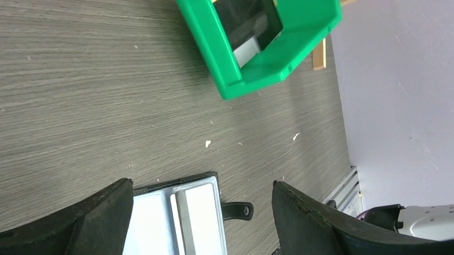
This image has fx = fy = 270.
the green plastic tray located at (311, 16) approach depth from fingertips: 11.0 inches.
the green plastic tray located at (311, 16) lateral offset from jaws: Right 5.5 inches.
